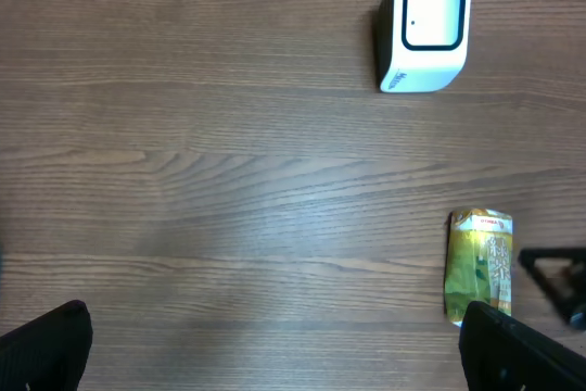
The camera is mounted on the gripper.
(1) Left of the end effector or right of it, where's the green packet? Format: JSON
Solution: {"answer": "right"}
